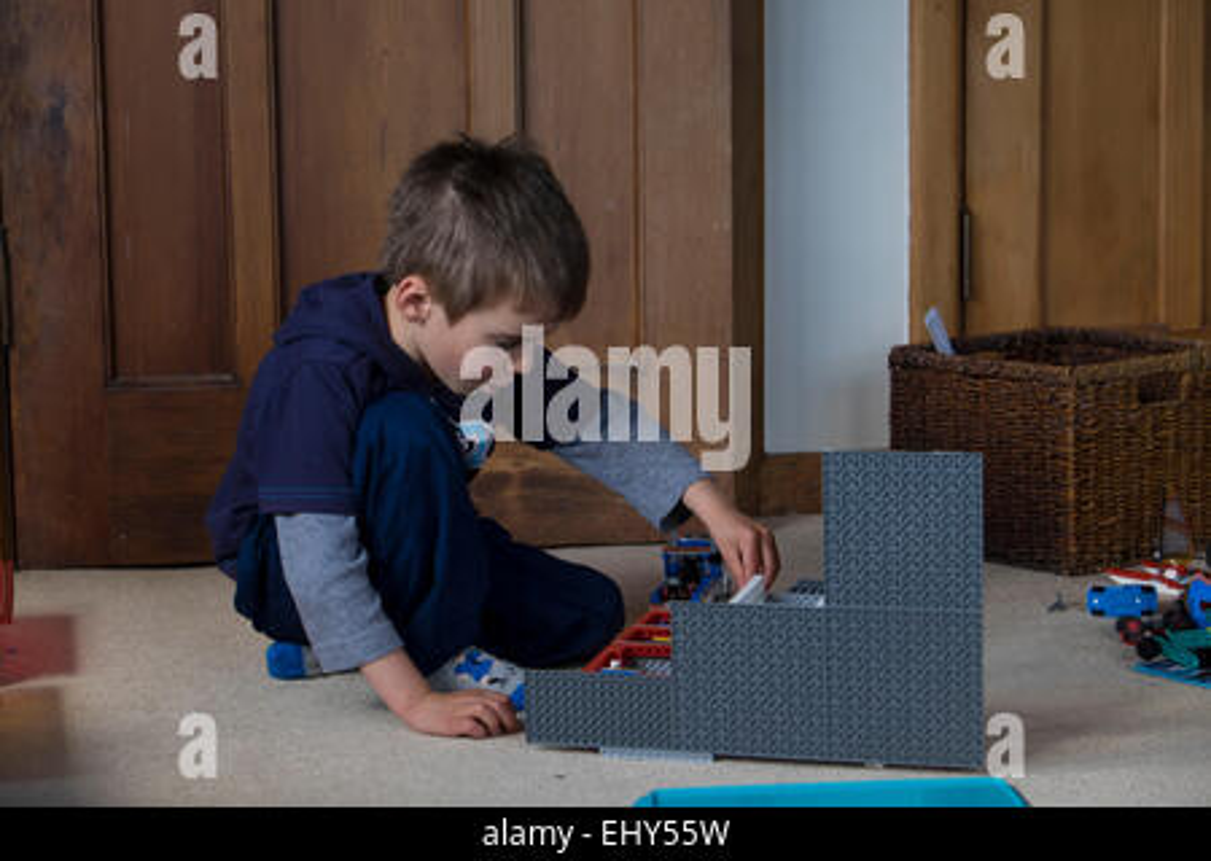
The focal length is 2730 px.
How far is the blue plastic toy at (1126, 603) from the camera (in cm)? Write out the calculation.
Opposite edges: (1085, 602), (1158, 600)
Real size ≈ 7.1 cm
Size in the image = √((1158 − 1085)² + (602 − 600)²) = 73 px
Depth = focal length × real size ÷ size in the image = 2730 × 7.1 ÷ 73 = 265.5 cm
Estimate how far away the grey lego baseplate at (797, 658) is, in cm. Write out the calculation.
Opposite edges: (529, 675), (984, 675)
Real size ≈ 36.5 cm
Size in the image = 984 − 529 = 455 px
Depth = focal length × real size ÷ size in the image = 2730 × 36.5 ÷ 455 = 219.0 cm
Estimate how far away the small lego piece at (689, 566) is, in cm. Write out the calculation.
Opposite edges: (653, 593), (728, 593)
Real size ≈ 7.4 cm
Size in the image = 728 − 653 = 75 px
Depth = focal length × real size ÷ size in the image = 2730 × 7.4 ÷ 75 = 269.4 cm
